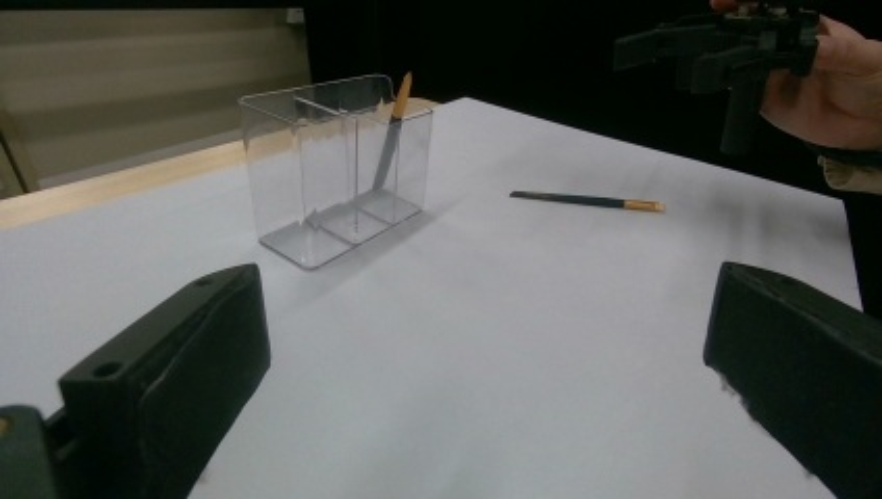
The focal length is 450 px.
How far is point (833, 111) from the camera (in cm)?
34.7
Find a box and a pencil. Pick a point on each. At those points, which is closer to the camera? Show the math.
Box: at (338, 159), depth: about 27.7 cm
Pencil: at (637, 204), depth: about 42.6 cm
Compare the depths: 27.7 < 42.6
Closer: box
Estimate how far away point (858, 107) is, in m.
0.334
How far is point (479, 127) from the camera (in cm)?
59.0
